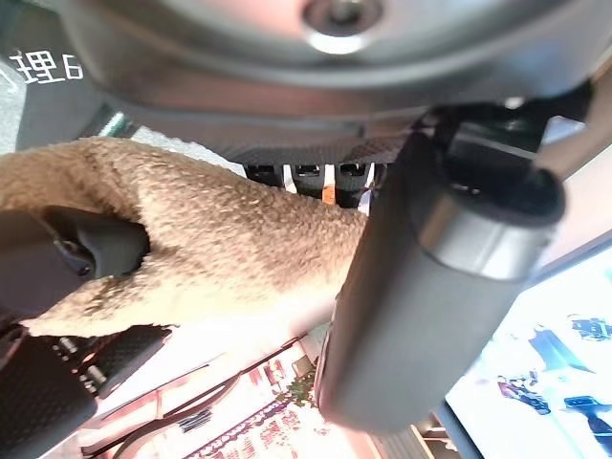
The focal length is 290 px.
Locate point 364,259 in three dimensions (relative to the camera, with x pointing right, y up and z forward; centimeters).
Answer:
(1.0, -0.4, 6.8)

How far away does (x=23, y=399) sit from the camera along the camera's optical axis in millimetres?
110

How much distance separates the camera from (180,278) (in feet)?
0.323

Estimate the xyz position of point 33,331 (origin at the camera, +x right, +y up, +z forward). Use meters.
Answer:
(-0.097, -0.030, 0.096)

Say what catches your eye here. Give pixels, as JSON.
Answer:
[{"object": "cloth", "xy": [240, 240]}]

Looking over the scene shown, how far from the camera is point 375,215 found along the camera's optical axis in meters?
0.066

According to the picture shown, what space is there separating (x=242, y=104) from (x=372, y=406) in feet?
0.263

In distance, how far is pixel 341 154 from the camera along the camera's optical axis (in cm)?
7.3

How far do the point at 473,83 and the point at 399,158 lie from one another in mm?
19

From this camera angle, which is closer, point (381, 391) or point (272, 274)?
point (381, 391)

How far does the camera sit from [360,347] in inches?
2.81

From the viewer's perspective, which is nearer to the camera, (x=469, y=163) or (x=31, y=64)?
(x=469, y=163)

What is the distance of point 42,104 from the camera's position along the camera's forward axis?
0.247 m

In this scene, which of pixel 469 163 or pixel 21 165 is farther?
pixel 21 165

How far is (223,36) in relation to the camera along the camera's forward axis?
0.042m

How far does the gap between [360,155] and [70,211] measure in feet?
0.287

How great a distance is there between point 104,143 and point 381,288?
0.105 m

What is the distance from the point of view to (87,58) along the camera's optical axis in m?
0.048
